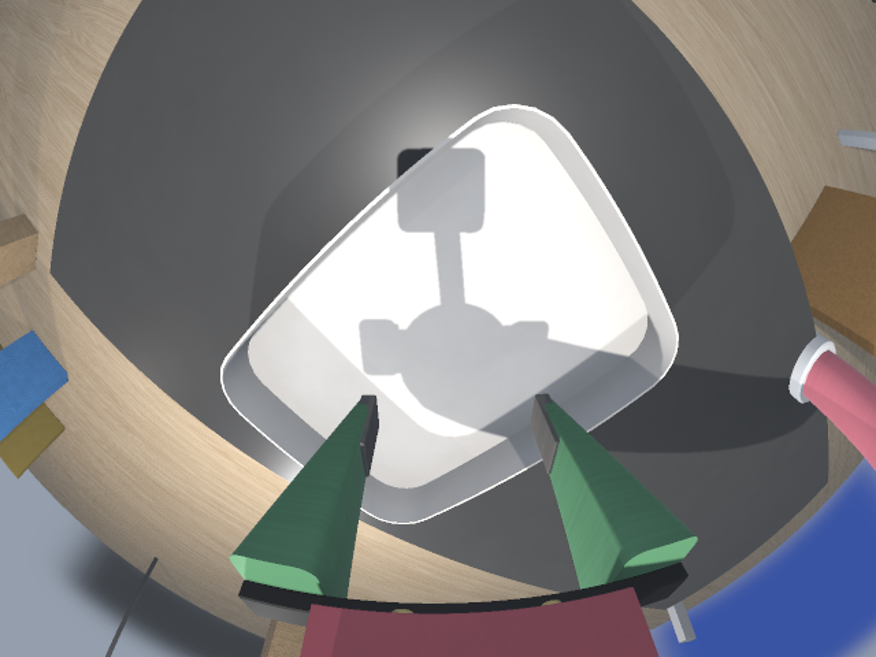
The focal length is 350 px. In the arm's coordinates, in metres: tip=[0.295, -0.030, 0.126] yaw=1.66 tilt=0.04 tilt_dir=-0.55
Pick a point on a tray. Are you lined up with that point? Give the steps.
Tray: pixel (460, 318)
Where the gripper would land: (451, 319)
Error right in the image ≈ 0.006 m
Error up in the image ≈ 0.000 m
Image right, in the arm's axes = (cos(yaw), sin(yaw)) = (cos(1.66), sin(1.66)) = (-0.089, 0.996)
Image up, in the arm's axes = (-sin(yaw), cos(yaw)) = (-0.996, -0.089)
Move = error right * image right + error up * image up = 0.006 * (-0.089, 0.996) + 0.000 * (-0.996, -0.089) = (-0.001, 0.006) m
Target = tip + move = (0.295, -0.030) + (-0.001, 0.006) = (0.294, -0.024) m
Distance to move = sqrt((-0.001)^2 + 0.006^2) = 0.006 m
Lined up (within 0.02 m)? 0.006 < 0.02, so yes
